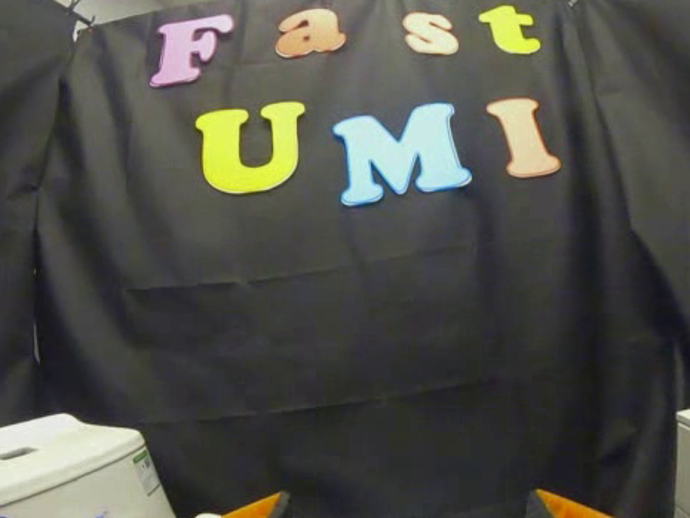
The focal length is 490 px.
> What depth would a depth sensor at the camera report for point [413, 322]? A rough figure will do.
46 inches
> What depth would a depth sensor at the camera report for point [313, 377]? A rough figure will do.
45 inches
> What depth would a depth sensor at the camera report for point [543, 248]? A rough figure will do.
48 inches
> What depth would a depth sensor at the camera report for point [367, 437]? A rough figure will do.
43 inches
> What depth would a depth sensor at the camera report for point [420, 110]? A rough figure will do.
54 inches
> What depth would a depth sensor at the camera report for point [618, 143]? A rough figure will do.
46 inches
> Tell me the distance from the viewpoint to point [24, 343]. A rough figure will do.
40 inches
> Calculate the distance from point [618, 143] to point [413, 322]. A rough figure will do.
32 inches
